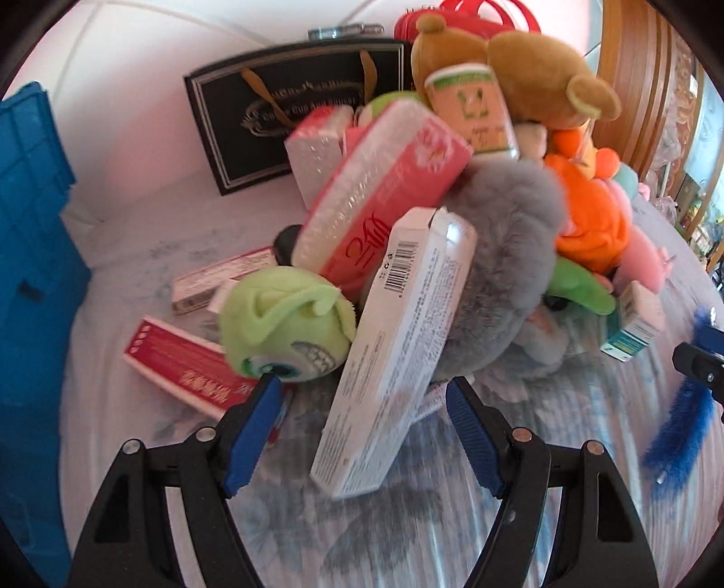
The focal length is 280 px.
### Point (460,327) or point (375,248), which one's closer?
Point (460,327).

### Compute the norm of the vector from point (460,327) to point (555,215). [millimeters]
87 millimetres.

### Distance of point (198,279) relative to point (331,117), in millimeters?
205 millimetres.

